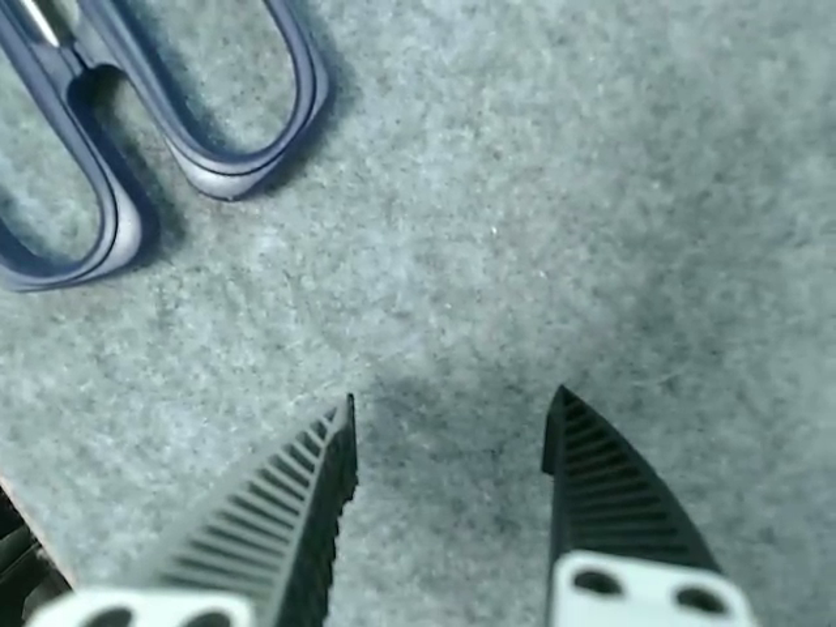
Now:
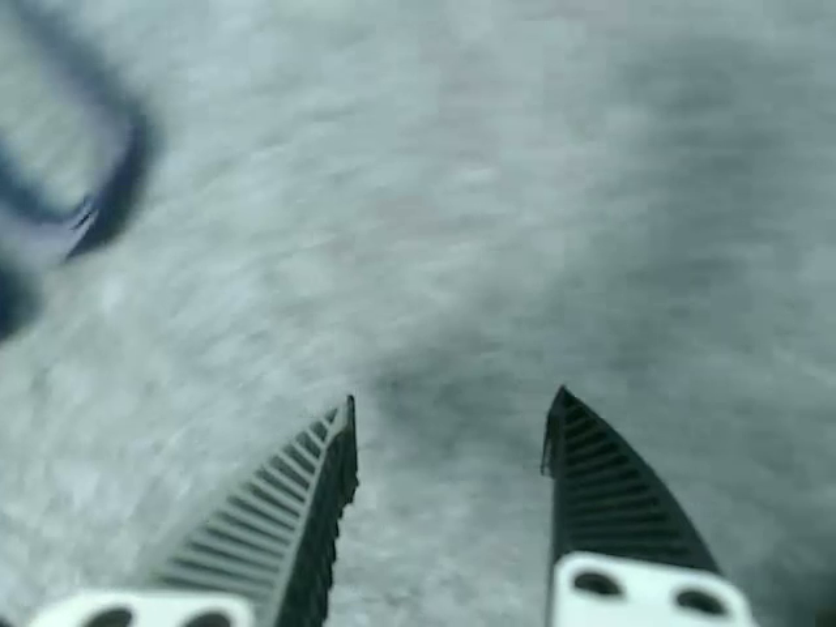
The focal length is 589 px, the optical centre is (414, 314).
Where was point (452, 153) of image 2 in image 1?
[650, 170]
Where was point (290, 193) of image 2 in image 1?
[472, 179]
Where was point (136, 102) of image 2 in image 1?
[339, 54]
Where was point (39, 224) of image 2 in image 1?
[211, 159]
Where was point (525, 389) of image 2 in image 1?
[661, 426]
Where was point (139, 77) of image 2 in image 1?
[348, 29]
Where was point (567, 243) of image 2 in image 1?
[742, 284]
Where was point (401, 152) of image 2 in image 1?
[598, 159]
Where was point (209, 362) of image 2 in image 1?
[341, 337]
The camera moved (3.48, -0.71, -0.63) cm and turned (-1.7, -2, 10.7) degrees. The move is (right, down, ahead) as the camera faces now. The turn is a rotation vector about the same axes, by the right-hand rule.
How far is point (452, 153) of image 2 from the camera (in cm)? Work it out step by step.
Same point in image 1: (650, 170)
Lens distortion: small
Corrected for the turn = (650, 170) rotated by (1.7, 2, -10.7) degrees = (643, 105)
Shift in x = 643 − 452 = 191 px
Pixels from centre = 643 − 414 = 229 px
Depth = (focal length × move right − pixels from centre × move ahead) ÷ shift = (589 × 3.48 − 229 × (-0.63)) ÷ 191 = (2049.72 − (-144.27)) ÷ 191 = 2193.99 ÷ 191 = 11.5 cm
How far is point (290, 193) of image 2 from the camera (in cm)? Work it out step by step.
Same point in image 1: (472, 179)
Lens distortion: small
Corrected for the turn = (472, 179) rotated by (1.7, 2, -10.7) degrees = (465, 150)
Shift in x = 465 − 290 = 175 px
Pixels from centre = 465 − 414 = 51 px
Depth = (focal length × move right − pixels from centre × move ahead) ÷ shift = (589 × 3.48 − 51 × (-0.63)) ÷ 175 = (2049.72 − (-32.13)) ÷ 175 = 2081.85 ÷ 175 = 11.9 cm
